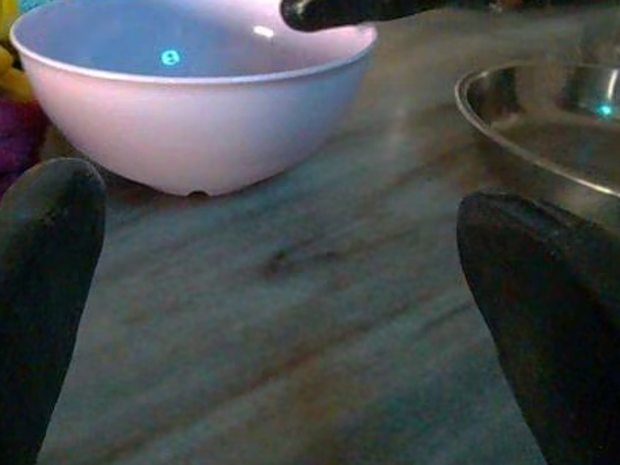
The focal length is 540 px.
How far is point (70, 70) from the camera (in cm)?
16.5
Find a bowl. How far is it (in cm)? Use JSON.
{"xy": [195, 84], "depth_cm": 15.6}
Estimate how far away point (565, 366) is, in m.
0.070
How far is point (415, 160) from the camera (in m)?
0.254
